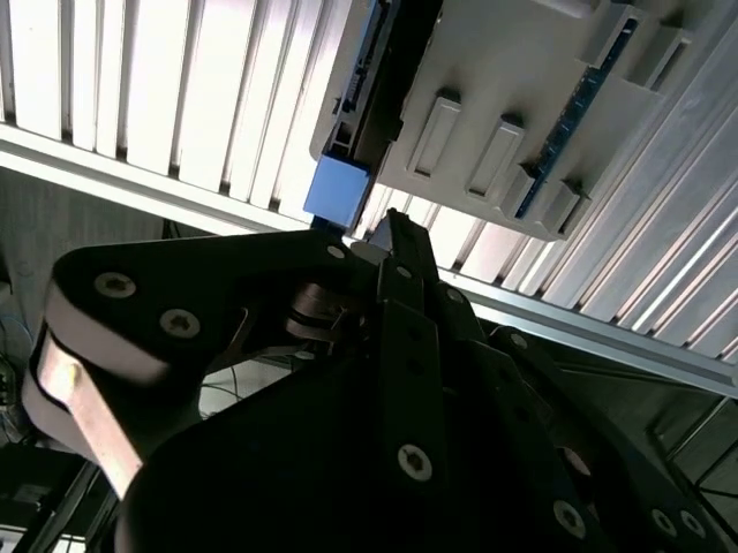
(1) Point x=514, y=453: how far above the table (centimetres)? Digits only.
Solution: 27.9
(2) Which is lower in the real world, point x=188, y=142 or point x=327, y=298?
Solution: point x=188, y=142
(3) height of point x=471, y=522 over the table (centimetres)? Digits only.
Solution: 29.0
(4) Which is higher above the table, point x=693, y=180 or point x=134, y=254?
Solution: point x=134, y=254
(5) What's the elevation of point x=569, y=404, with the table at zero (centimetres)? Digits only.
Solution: 25.5
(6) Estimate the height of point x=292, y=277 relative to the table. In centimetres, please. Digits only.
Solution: 24.2
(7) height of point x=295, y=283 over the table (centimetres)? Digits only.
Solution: 24.1
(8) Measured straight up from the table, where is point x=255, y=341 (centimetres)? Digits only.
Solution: 24.9
